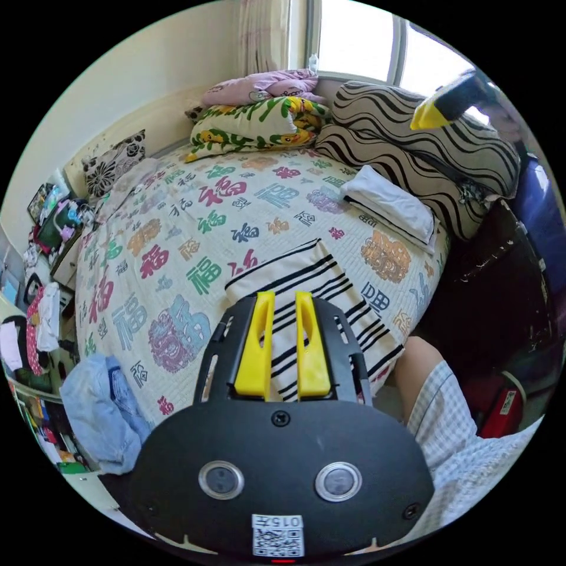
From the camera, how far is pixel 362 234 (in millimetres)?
473

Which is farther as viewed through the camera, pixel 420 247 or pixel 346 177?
pixel 346 177

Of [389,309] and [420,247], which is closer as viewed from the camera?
[389,309]

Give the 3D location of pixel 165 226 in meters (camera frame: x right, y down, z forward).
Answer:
(-0.449, -0.232, 0.497)

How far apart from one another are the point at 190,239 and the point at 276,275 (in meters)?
0.33

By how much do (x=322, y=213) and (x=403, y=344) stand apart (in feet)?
1.50

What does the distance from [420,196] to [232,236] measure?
840mm

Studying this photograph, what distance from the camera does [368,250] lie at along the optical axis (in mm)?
446

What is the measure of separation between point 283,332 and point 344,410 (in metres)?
0.29

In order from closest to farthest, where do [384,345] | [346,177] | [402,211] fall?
[384,345]
[402,211]
[346,177]

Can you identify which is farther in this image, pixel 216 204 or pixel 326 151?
pixel 326 151

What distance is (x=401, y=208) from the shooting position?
1.445 ft

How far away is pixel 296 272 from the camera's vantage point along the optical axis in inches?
14.79

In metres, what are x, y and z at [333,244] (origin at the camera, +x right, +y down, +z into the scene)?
(0.138, -0.127, 0.452)

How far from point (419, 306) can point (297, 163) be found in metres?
0.82

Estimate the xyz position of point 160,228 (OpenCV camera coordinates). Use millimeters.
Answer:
(-479, -229, 496)

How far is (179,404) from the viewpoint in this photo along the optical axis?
27.4 cm

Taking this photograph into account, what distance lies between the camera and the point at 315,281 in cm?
37.8

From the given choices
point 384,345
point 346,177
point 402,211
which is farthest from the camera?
point 346,177

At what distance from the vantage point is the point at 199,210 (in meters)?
0.52

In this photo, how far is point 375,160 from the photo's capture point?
0.60 metres

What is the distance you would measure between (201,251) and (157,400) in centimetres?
41.9

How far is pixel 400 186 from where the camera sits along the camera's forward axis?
23.20 inches
